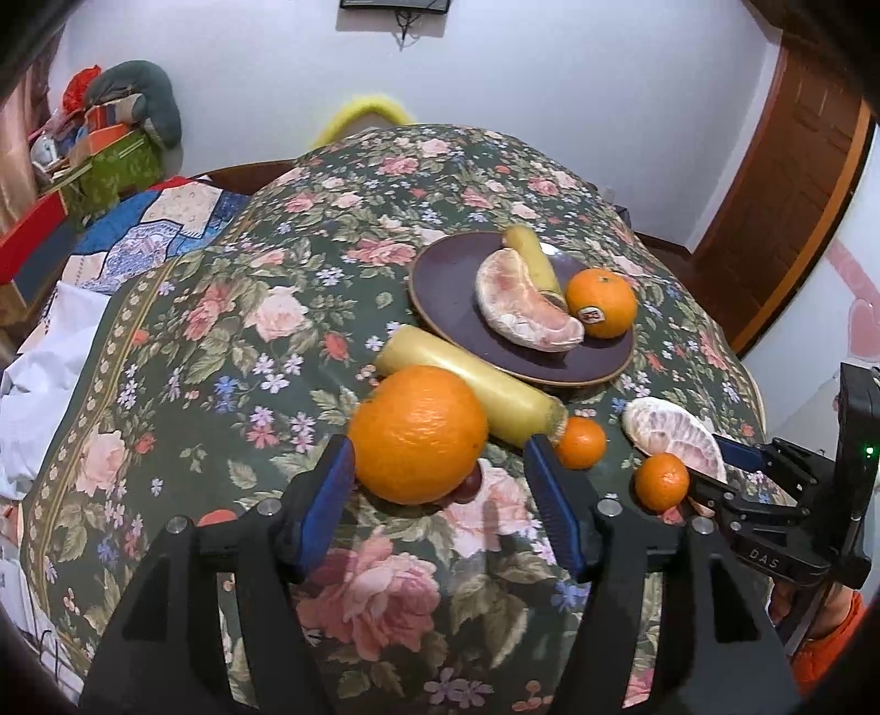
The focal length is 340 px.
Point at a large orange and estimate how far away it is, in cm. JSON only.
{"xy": [418, 434], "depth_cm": 12.7}
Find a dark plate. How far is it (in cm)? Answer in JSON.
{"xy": [440, 278], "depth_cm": 27.2}
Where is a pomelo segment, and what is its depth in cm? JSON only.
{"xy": [674, 434], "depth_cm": 19.0}
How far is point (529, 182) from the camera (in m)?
0.519
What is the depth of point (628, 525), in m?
0.064
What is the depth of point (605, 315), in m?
0.230
